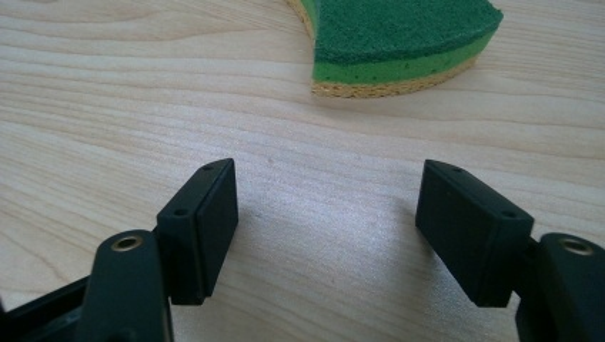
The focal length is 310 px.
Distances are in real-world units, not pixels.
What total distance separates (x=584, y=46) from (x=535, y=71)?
35 millimetres

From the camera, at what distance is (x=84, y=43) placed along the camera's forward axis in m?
0.150

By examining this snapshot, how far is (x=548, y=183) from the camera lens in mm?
116

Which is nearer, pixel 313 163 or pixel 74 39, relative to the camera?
pixel 313 163

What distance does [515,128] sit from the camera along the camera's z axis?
5.02 inches

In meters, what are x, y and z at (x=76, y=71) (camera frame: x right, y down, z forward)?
(-0.103, -0.045, 0.140)

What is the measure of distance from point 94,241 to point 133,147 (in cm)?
3.8

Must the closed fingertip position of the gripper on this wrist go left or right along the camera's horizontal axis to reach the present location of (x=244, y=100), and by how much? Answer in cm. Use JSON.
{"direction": "left", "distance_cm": 3.3}

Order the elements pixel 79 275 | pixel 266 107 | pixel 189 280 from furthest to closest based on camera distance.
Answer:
1. pixel 266 107
2. pixel 79 275
3. pixel 189 280

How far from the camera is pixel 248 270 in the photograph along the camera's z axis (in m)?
0.100

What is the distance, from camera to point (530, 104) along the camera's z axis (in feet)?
0.439

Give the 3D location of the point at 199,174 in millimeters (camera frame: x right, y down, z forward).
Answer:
(-27, 1, 83)

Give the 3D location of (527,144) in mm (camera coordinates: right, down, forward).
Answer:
(91, -11, 124)

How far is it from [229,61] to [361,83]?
2.48 inches

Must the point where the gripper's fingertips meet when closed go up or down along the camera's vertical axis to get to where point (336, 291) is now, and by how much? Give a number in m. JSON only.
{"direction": "down", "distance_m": 0.031}

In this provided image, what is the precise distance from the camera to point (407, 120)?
12.9 centimetres

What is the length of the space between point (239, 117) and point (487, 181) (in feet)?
0.327

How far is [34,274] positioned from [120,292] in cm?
7.5

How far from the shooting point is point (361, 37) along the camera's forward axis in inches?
4.47

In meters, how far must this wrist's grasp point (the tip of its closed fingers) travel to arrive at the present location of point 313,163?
0.012

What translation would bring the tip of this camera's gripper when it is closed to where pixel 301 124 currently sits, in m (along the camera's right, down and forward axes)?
(-0.009, -0.025, 0.015)

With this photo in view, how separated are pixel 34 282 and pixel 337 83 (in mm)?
125

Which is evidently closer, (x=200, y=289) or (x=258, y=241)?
(x=200, y=289)

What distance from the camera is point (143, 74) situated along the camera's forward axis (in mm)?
140

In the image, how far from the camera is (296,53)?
0.147 m

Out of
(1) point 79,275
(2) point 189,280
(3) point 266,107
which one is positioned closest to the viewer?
(2) point 189,280

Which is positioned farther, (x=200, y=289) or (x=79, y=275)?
(x=79, y=275)
